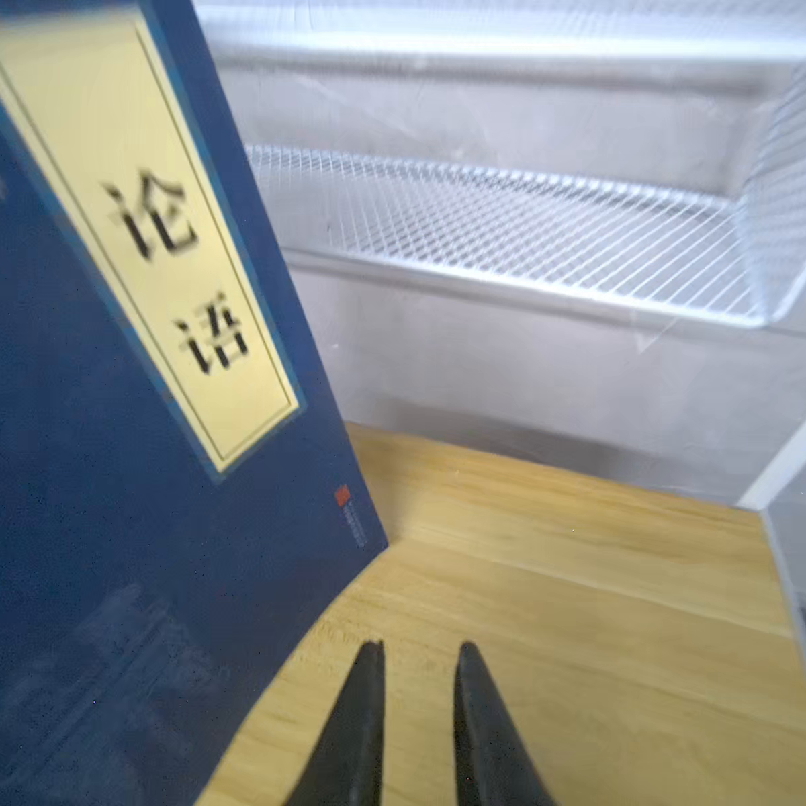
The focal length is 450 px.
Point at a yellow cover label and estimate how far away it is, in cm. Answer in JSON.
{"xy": [77, 76], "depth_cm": 8.2}
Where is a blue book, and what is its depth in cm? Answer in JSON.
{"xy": [91, 513], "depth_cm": 10.0}
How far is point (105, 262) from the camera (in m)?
0.092
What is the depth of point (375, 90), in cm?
28.2
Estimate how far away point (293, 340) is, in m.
0.132
